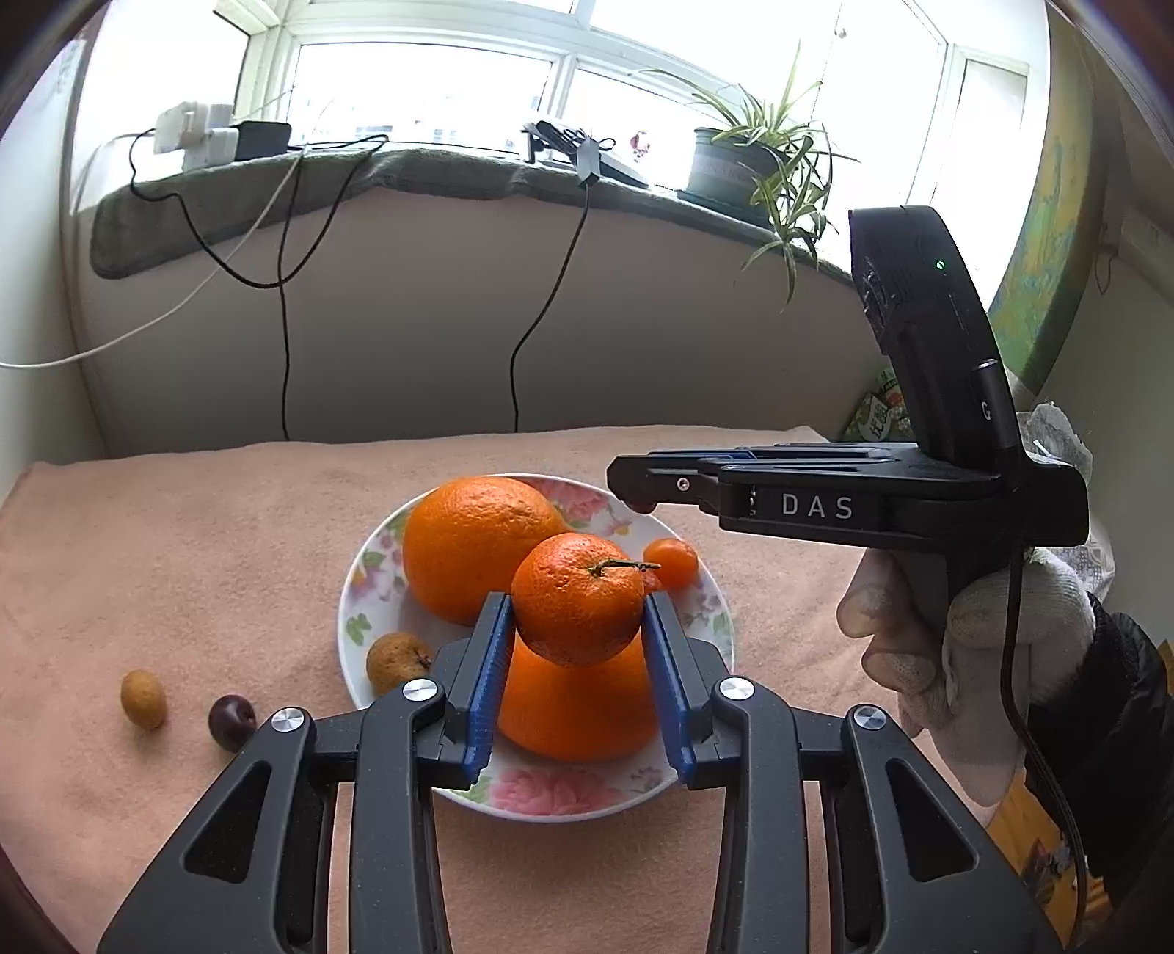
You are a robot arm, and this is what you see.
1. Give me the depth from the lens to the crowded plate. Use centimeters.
about 13.3 cm
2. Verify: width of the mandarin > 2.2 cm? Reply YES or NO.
YES
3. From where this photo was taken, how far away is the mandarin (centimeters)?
about 10.7 cm
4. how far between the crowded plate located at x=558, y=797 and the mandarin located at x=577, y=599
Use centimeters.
about 8.8 cm
